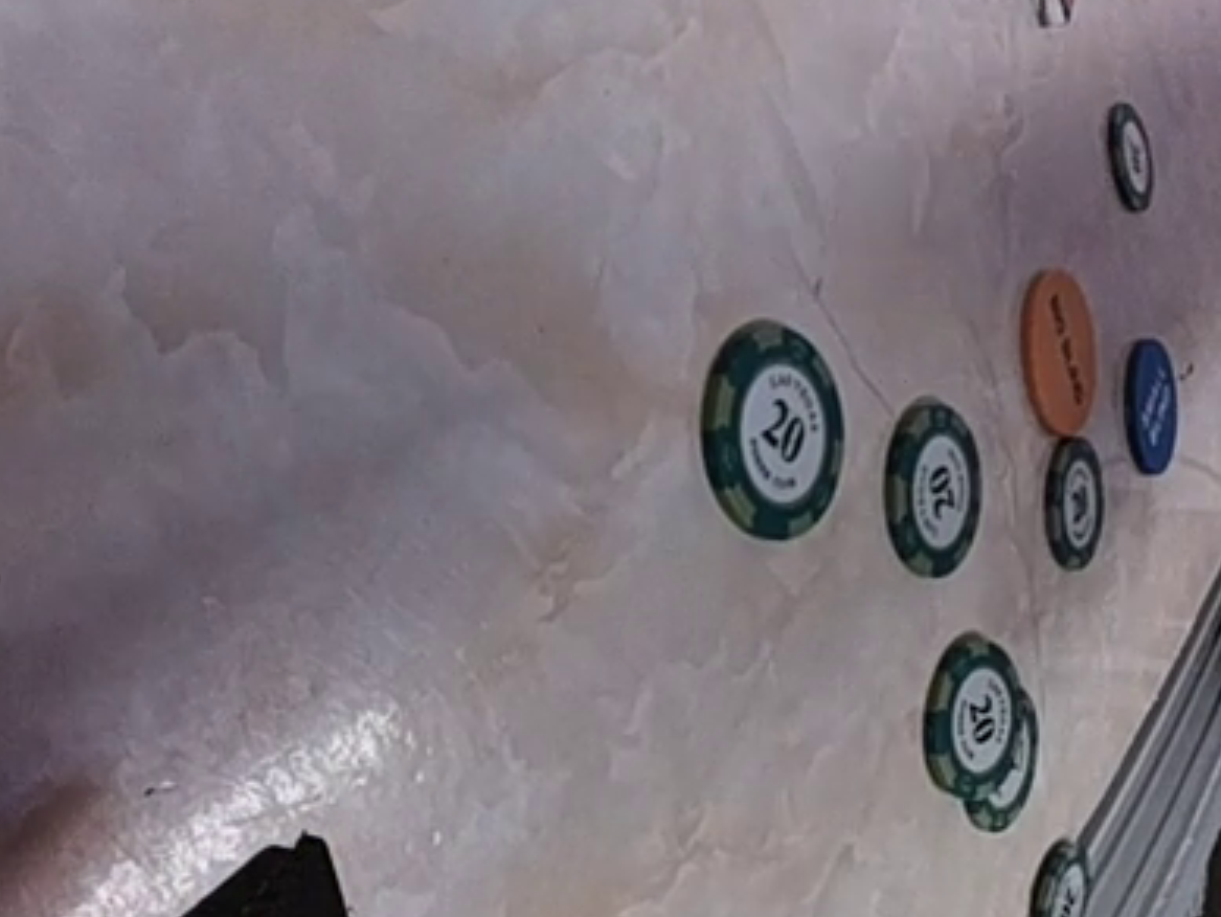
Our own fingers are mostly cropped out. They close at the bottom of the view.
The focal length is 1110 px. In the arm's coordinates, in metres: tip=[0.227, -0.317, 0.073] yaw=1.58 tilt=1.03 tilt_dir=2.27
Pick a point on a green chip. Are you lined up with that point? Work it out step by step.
Green chip: at (770, 419)
Going straight down, the gripper lands at: (374, 786)
Error right in the image ≈ 0.083 m
Error up in the image ≈ 0.053 m
Image right, in the arm's axes = (cos(yaw), sin(yaw)) = (cos(1.58), sin(1.58)) = (-0.009, 1.000)
Image up, in the arm's axes = (-sin(yaw), cos(yaw)) = (-1.000, -0.009)
Move = error right × image right + error up × image up = 0.083 × (-0.009, 1.000) + 0.053 × (-1.000, -0.009) = (-0.054, 0.083) m
New position = tip + move = (0.227, -0.317) + (-0.054, 0.083) = (0.173, -0.234) m
Distance to move = √((-0.054)² + 0.083²) = 0.099 m
Lined up (within 0.02 m)? 0.099 ≥ 0.02, so no
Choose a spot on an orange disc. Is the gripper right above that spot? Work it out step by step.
Orange disc: at (1056, 328)
Going straight down, the gripper lands at: (374, 786)
Error right in the image ≈ 0.216 m
Error up in the image ≈ 0.084 m
Image right, in the arm's axes = (cos(yaw), sin(yaw)) = (cos(1.58), sin(1.58)) = (-0.009, 1.000)
Image up, in the arm's axes = (-sin(yaw), cos(yaw)) = (-1.000, -0.009)
Move = error right × image right + error up × image up = 0.216 × (-0.009, 1.000) + 0.084 × (-1.000, -0.009) = (-0.086, 0.215) m
New position = tip + move = (0.227, -0.317) + (-0.086, 0.215) = (0.141, -0.102) m
Distance to move = √((-0.086)² + 0.215²) = 0.232 m
Lined up (within 0.02 m)? 0.232 ≥ 0.02, so no
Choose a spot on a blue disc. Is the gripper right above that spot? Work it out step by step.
Blue disc: at (1147, 375)
Going straight down, the gripper lands at: (374, 786)
Error right in the image ≈ 0.296 m
Error up in the image ≈ 0.076 m
Image right, in the arm's axes = (cos(yaw), sin(yaw)) = (cos(1.58), sin(1.58)) = (-0.009, 1.000)
Image up, in the arm's axes = (-sin(yaw), cos(yaw)) = (-1.000, -0.009)
Move = error right × image right + error up × image up = 0.296 × (-0.009, 1.000) + 0.076 × (-1.000, -0.009) = (-0.079, 0.295) m
New position = tip + move = (0.227, -0.317) + (-0.079, 0.295) = (0.148, -0.022) m
Distance to move = √((-0.079)² + 0.295²) = 0.305 m
Lined up (within 0.02 m)? 0.305 ≥ 0.02, so no
